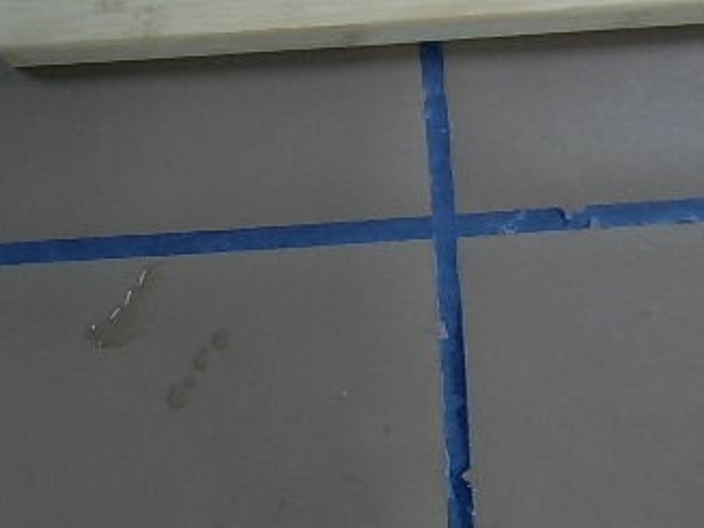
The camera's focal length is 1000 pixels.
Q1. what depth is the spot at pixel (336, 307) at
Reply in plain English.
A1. The camera is 41.0 centimetres from the spot at pixel (336, 307).

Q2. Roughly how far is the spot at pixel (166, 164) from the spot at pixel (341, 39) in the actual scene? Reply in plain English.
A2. It comes to 9.2 centimetres.

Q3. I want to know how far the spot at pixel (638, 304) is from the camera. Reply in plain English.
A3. Looks like 39.6 centimetres.

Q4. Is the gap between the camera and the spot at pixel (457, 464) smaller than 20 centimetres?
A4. no

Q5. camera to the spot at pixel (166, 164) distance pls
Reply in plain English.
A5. 43.6 centimetres or so.

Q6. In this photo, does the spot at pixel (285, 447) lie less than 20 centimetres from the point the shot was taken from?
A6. no

